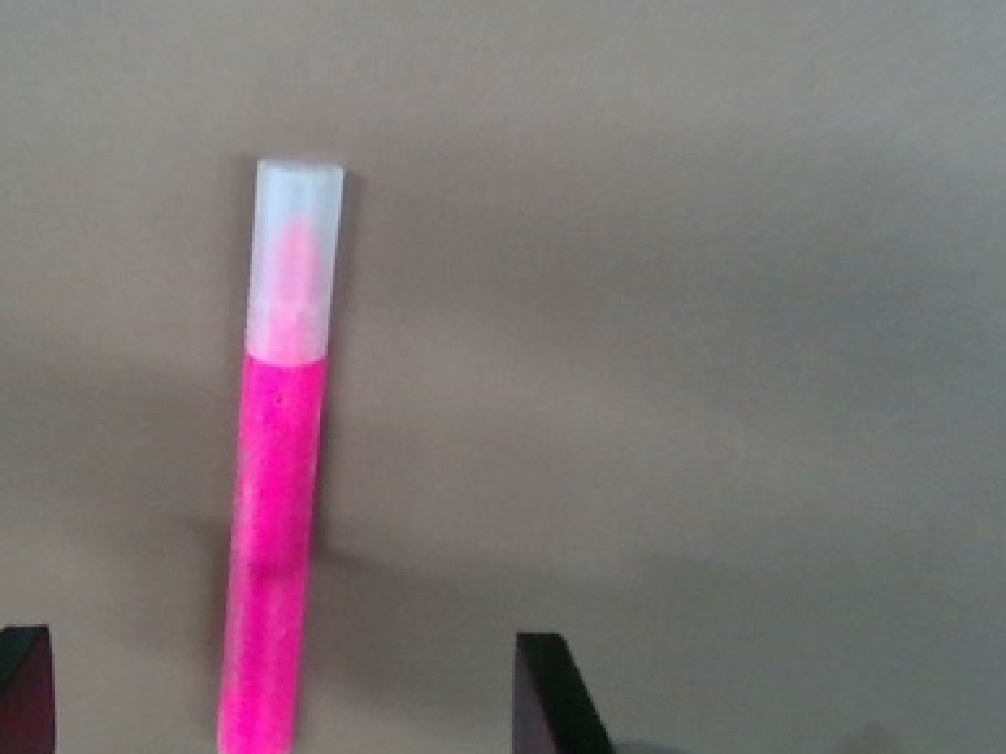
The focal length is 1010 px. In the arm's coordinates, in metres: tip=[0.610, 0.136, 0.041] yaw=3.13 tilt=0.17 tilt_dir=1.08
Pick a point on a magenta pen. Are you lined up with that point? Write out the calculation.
Magenta pen: at (271, 513)
Going straight down, the gripper lands at: (317, 549)
Error right in the image ~ -0.008 m
Error up in the image ~ 0.011 m
Image right, in the arm's axes = (cos(yaw), sin(yaw)) = (cos(3.13), sin(3.13)) = (-1.000, 0.012)
Image up, in the arm's axes = (-sin(yaw), cos(yaw)) = (-0.012, -1.000)
Move = error right * image right + error up * image up = -0.008 * (-1.000, 0.012) + 0.011 * (-0.012, -1.000) = (0.008, -0.011) m
Target = tip + move = (0.610, 0.136) + (0.008, -0.011) = (0.618, 0.125) m
Distance to move = sqrt(0.008**2 + (-0.011)**2) = 0.014 m
Lined up (within 0.02 m)? 0.014 < 0.02, so yes
